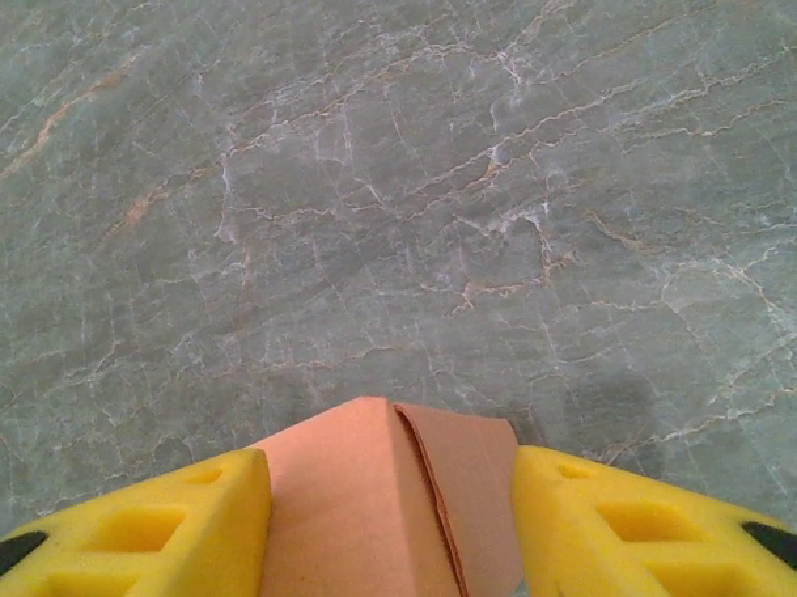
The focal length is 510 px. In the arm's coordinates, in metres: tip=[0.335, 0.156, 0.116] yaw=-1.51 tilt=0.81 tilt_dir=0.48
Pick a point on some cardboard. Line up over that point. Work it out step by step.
Cardboard: pixel (360, 508)
Spot straight below the gripper: (500, 445)
Offset right in the picture ≈ -0.008 m
Offset up in the picture ≈ -0.007 m
Picture right, in the arm's axes = (cos(yaw), sin(yaw)) = (cos(-1.51), sin(-1.51)) = (0.061, -0.998)
Picture up, in the arm's axes = (-sin(yaw), cos(yaw)) = (0.998, 0.061)
Move = offset right × picture right + offset up × picture up = -0.008 × (0.061, -0.998) + (-0.007) × (0.998, 0.061) = (-0.007, 0.008) m
Goal = tip + move = (0.335, 0.156) + (-0.007, 0.008) = (0.328, 0.164) m
Length of the move = √((-0.007)² + 0.008²) = 0.011 m
Lined up before the move (within 0.02 m)? 0.011 < 0.02, so yes
